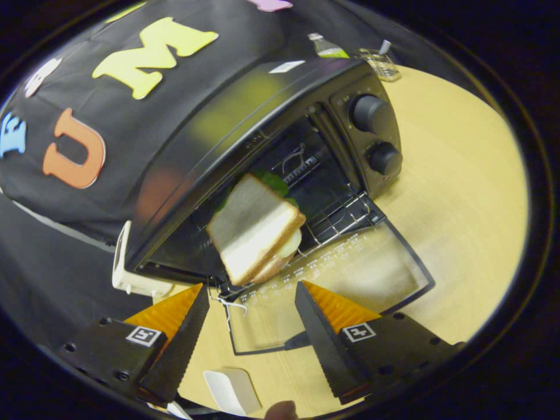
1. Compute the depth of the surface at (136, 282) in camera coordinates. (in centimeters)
About 30.9 cm
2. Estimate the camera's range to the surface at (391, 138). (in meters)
About 0.143 m
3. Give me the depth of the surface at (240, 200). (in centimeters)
About 20.8 cm
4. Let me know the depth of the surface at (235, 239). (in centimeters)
About 18.4 cm
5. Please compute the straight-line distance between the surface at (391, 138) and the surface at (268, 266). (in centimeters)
About 18.5 cm
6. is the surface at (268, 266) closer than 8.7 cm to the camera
No
